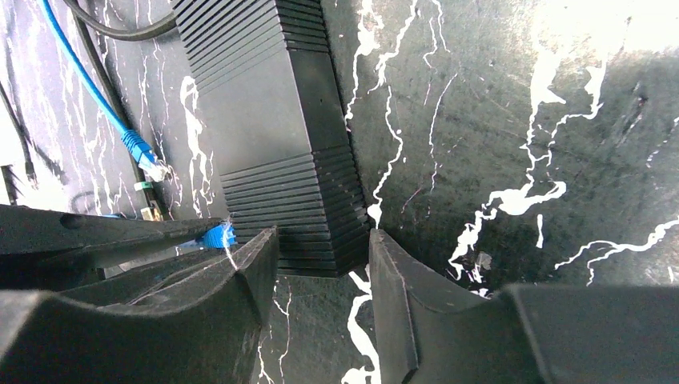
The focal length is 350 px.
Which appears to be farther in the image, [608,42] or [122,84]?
[122,84]

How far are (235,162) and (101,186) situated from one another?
273mm

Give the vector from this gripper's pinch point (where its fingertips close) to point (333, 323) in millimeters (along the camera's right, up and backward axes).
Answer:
(4, -51, -35)

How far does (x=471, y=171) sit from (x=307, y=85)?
6.9cm

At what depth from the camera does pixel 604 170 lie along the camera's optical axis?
3.89 inches

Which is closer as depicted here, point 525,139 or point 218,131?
point 525,139

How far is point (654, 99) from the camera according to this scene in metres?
0.089

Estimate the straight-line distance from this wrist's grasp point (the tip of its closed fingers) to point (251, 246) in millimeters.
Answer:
38

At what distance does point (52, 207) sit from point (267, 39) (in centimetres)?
53.5

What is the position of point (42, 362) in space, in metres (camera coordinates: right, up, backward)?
(-0.029, -0.016, -0.034)

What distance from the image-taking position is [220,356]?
73mm

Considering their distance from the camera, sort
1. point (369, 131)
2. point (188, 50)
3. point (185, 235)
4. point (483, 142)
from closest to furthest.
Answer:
point (483, 142) → point (369, 131) → point (188, 50) → point (185, 235)

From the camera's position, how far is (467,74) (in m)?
0.115

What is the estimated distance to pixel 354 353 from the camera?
7.09 inches

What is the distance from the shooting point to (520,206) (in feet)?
0.377

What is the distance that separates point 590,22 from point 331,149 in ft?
0.296

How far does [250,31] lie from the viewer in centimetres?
13.7

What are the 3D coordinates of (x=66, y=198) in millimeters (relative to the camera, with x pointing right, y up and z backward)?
(-350, -4, -440)

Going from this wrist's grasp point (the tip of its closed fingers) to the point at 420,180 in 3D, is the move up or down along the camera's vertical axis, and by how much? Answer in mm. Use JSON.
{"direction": "up", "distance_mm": 23}

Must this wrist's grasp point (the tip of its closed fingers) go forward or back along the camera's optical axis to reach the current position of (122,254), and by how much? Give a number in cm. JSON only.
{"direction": "forward", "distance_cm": 3.2}

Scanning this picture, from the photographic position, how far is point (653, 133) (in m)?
0.091

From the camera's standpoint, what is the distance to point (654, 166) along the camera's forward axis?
0.301ft

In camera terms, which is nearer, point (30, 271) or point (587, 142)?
point (587, 142)

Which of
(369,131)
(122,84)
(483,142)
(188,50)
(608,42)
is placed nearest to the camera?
(608,42)

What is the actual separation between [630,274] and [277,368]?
20.2 cm

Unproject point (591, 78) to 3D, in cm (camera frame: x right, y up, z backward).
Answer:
(7.0, 3.3, -9.6)

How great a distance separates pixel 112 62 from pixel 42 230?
0.185 meters
